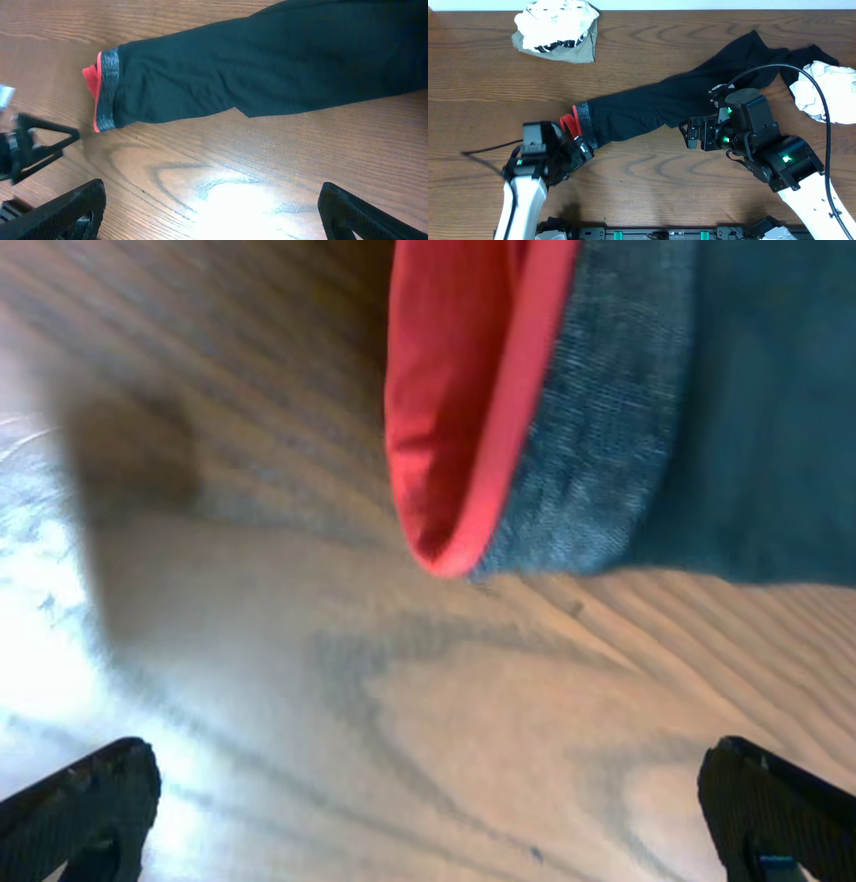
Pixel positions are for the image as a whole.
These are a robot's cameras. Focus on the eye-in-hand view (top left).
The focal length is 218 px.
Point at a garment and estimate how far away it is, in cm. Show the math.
Position in the image: (268, 66)
Opposite edges: (253, 14), (262, 116)
Apparent size = √((262 − 253)² + (116 − 14)²) = 102 px
True size ≈ 16.4 cm
Depth = focal length × true size ÷ apparent size = 218 × 16.4 ÷ 102 = 35.1 cm
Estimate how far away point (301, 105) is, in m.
0.30
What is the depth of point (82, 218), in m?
0.08
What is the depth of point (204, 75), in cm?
35.5
